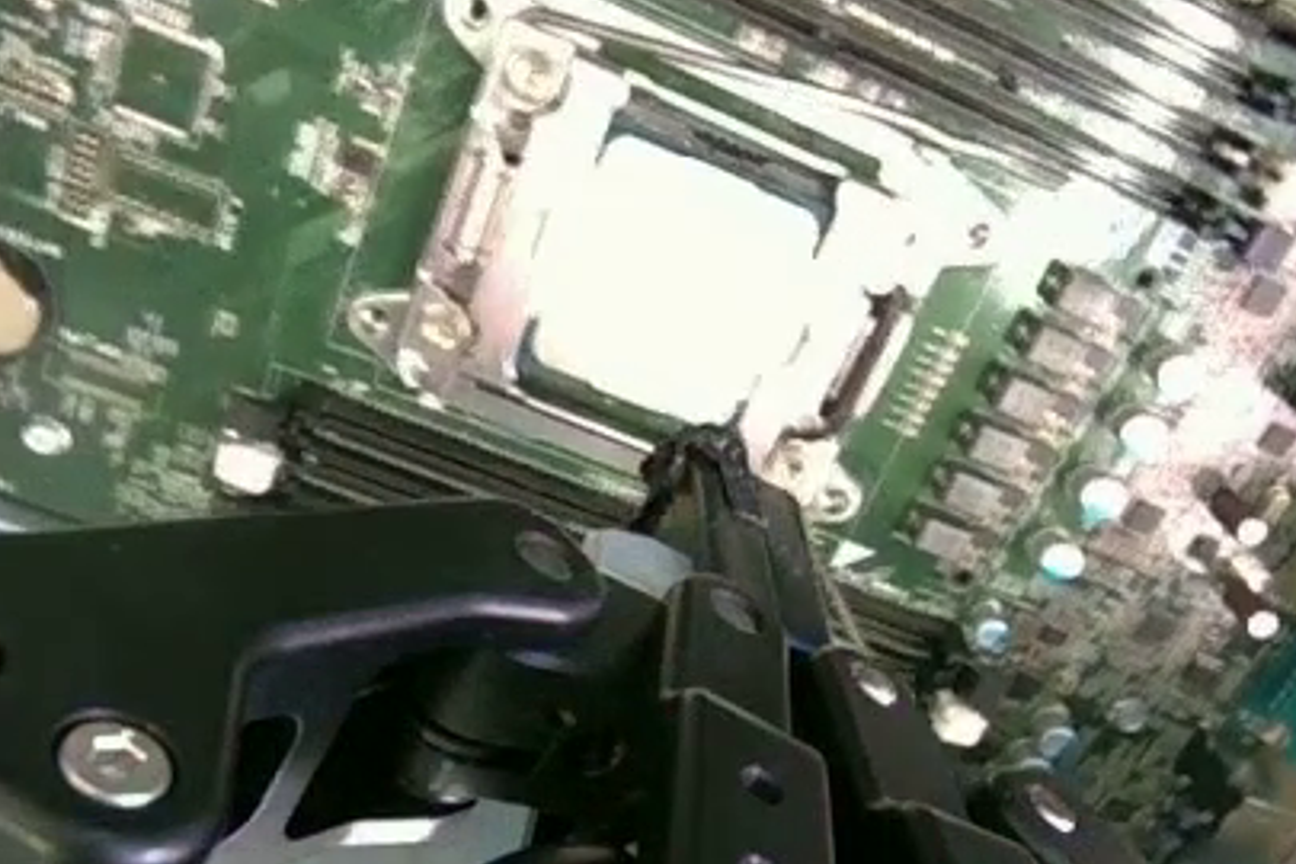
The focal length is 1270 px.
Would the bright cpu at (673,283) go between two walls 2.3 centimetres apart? no
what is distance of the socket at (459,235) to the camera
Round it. 22 centimetres
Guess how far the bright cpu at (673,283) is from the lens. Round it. 22 centimetres
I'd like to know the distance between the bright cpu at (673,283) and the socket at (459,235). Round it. 4 centimetres
